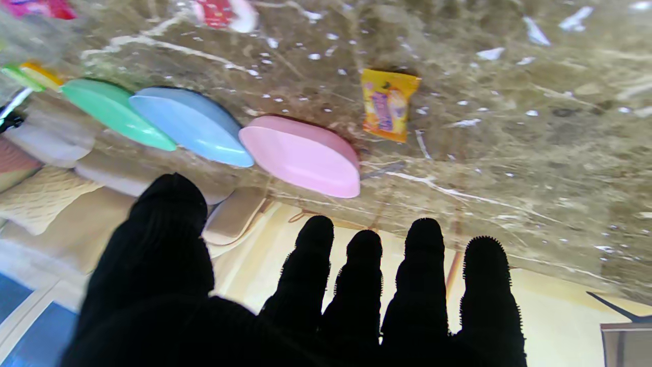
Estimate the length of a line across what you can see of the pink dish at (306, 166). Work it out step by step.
Real span ≈ 13.1 cm
Opposite edges: (239, 135), (358, 171)
Span in pixels = sqrt((358 - 239)^2 + (171 - 135)^2) = 124 px
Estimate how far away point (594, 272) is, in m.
0.368
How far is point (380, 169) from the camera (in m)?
0.311
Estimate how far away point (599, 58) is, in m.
0.128
